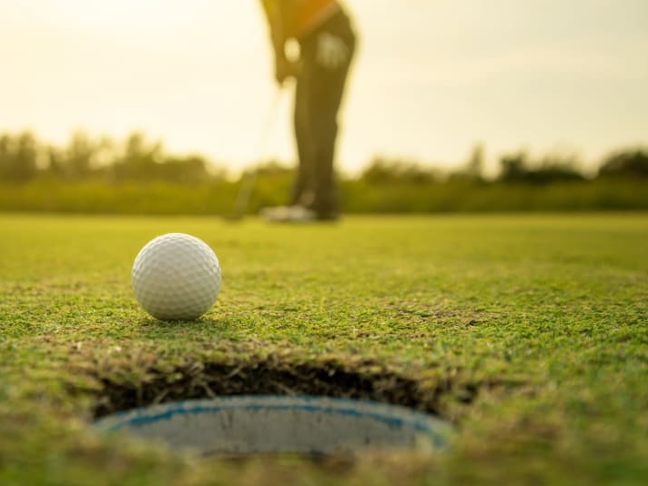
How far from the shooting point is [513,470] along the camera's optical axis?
1.16 metres

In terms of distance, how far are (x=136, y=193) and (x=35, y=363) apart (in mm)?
14549

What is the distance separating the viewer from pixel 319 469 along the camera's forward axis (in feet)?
4.36

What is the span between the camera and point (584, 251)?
5.50m

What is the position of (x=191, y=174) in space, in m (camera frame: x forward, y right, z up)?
(20.68, -3.93, 2.04)

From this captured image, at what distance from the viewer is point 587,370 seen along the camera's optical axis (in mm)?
1771

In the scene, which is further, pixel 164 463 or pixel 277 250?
pixel 277 250

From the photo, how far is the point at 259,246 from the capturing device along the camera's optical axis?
5738 millimetres

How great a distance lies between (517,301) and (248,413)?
5.11 ft

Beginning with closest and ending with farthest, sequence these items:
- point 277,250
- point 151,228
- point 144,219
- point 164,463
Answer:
1. point 164,463
2. point 277,250
3. point 151,228
4. point 144,219

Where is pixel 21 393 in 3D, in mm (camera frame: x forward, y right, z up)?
(1462, -646, -322)

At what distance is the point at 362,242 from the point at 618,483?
5132mm

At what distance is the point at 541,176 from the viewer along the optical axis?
796 inches

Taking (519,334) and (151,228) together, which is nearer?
(519,334)

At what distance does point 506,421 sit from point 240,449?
69 cm

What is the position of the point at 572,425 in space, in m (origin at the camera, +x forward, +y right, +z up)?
(1.36, 0.47, -0.34)

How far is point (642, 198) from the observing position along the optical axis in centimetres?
1645

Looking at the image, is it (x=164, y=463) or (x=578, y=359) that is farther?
(x=578, y=359)

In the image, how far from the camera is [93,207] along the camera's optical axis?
50.9 feet

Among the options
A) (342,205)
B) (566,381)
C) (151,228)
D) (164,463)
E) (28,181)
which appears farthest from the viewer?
(28,181)

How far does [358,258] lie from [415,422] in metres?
3.29

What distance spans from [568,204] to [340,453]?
1548 cm

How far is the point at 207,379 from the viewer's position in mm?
1807
